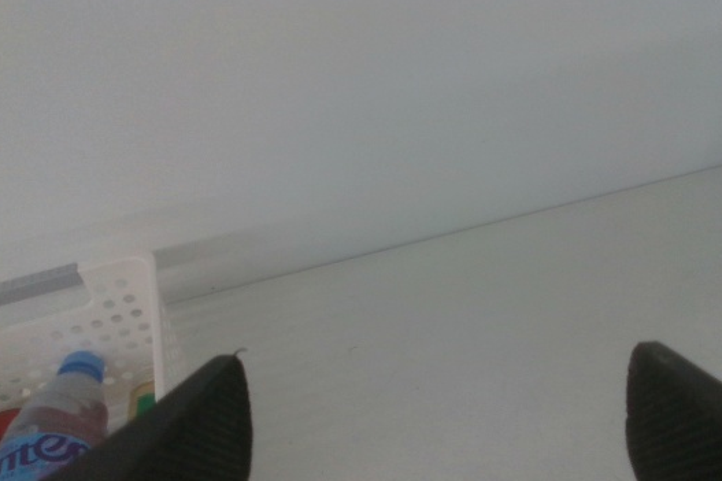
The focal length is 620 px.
Tell me which way, left or right, the TCP should go for the bottle located at <55, 430>. -> left
Going 6 inches along the direction the fingers point: short of the bottle located at <55, 430> still? Reply YES or NO. -> YES
